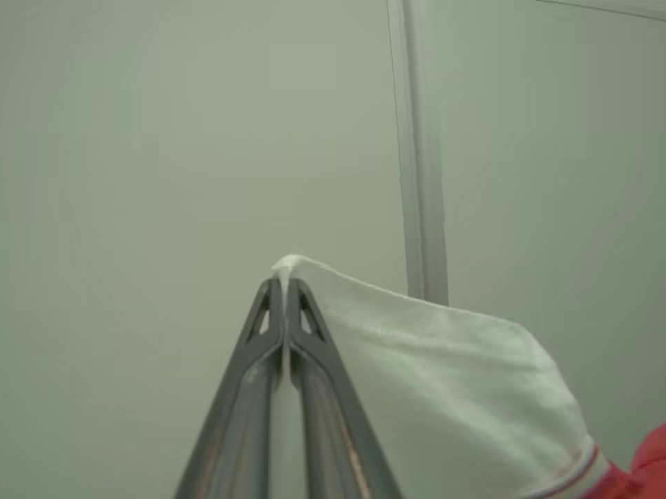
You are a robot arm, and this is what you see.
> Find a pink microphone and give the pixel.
Not in this picture.
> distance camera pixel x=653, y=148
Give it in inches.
23.2
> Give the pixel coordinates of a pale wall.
x=57, y=172
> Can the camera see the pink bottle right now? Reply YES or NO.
NO.
